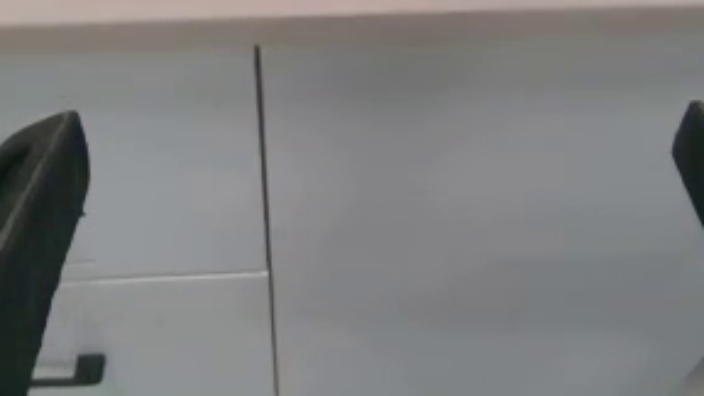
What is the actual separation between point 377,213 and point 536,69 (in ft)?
0.473

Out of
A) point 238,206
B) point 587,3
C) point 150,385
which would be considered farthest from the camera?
point 150,385

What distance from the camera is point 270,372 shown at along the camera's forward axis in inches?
26.64

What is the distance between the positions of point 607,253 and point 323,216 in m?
0.213

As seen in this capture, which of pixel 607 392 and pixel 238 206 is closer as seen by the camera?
pixel 238 206

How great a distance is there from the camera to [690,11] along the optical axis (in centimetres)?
37.5

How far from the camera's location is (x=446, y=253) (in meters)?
0.550

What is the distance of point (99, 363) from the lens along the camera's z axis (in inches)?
24.51

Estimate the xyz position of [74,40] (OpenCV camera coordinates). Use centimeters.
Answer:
(-12.5, -7.1, 35.3)

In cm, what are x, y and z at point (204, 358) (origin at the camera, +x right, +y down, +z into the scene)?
(-12.0, 12.9, 64.5)

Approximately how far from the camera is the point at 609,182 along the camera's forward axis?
0.503 m

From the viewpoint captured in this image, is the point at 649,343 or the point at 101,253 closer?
the point at 101,253

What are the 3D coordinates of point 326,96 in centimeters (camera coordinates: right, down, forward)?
(-1.4, -5.3, 41.3)

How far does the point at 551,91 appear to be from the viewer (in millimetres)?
429

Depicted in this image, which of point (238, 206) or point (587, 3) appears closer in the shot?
point (587, 3)

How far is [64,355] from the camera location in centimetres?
62.0

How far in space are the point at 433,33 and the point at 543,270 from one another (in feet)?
0.885

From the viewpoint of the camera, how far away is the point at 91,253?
51.0 cm

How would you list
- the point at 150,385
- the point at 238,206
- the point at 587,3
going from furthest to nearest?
the point at 150,385, the point at 238,206, the point at 587,3

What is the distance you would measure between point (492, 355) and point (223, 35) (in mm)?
430

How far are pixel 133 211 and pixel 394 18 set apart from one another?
0.213 meters

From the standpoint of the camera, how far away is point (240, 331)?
0.613 m

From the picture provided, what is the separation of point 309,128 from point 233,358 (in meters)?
0.284
